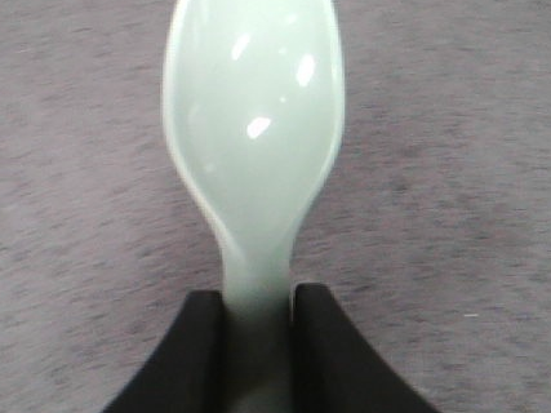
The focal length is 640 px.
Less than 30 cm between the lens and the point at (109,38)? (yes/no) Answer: no
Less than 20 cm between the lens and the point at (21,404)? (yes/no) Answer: no
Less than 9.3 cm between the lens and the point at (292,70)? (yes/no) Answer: no
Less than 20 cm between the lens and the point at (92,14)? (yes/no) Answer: no
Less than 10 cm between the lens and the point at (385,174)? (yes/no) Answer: no
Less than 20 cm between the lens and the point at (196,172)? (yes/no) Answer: yes
